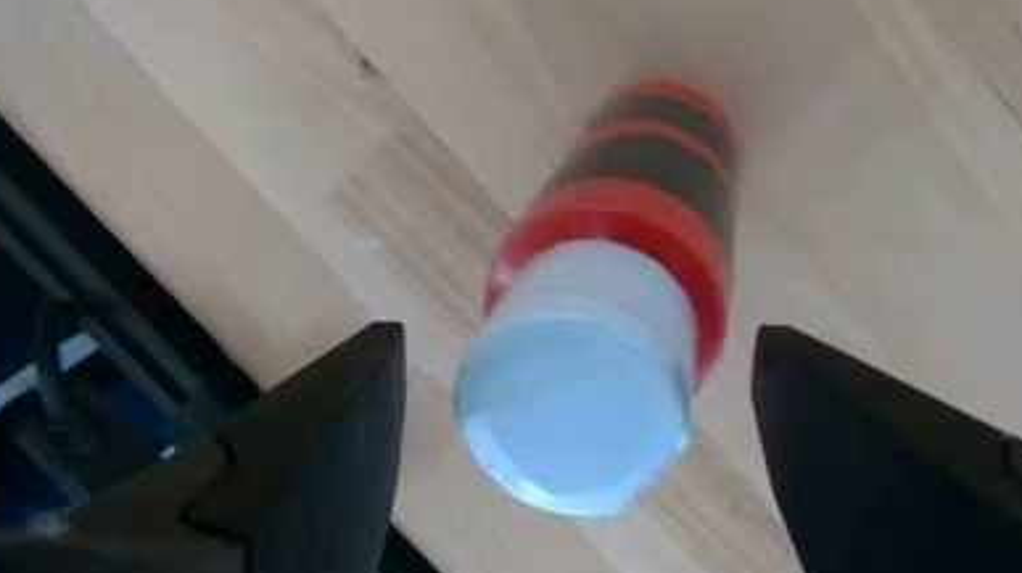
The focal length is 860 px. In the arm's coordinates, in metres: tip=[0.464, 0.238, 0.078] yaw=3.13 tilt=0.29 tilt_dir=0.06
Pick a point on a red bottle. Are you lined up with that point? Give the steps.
Red bottle: pixel (611, 286)
Where the gripper would land: (591, 361)
Offset right in the image ≈ 0.003 m
Offset up in the image ≈ 0.014 m
Image right, in the arm's axes = (cos(yaw), sin(yaw)) = (cos(3.13), sin(3.13)) = (-1.000, 0.012)
Image up, in the arm's axes = (-sin(yaw), cos(yaw)) = (-0.012, -1.000)
Move = offset right × image right + offset up × image up = 0.003 × (-1.000, 0.012) + 0.014 × (-0.012, -1.000) = (-0.003, -0.014) m
New position = tip + move = (0.464, 0.238) + (-0.003, -0.014) = (0.461, 0.224) m
Distance to move = √((-0.003)² + (-0.014)²) = 0.014 m
Lined up (within 0.02 m)? 0.014 < 0.02, so yes
